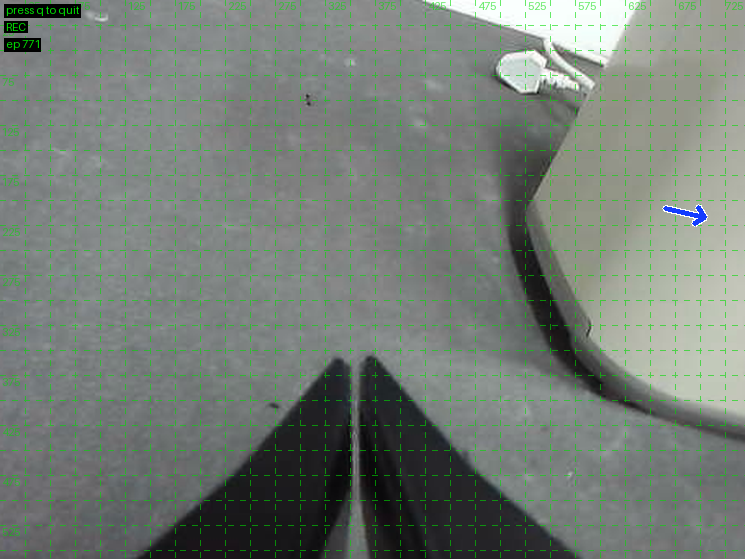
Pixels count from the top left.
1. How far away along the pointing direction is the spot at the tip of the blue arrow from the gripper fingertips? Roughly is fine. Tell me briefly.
0.15 meters from the fingertips.
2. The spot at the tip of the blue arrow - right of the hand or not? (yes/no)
yes
